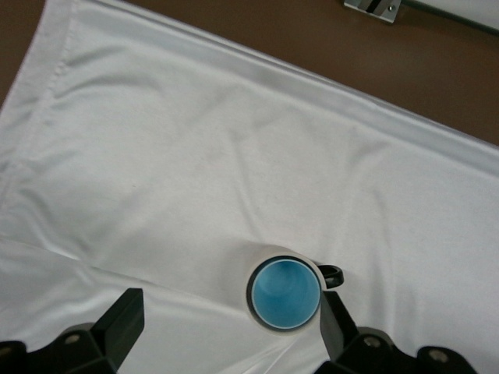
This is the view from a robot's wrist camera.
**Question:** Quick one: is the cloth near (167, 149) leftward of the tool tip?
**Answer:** yep

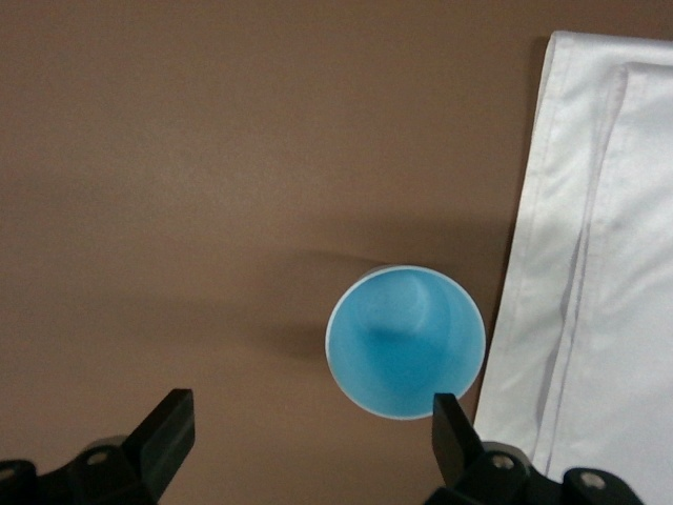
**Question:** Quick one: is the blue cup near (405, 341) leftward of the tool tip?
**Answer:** nope

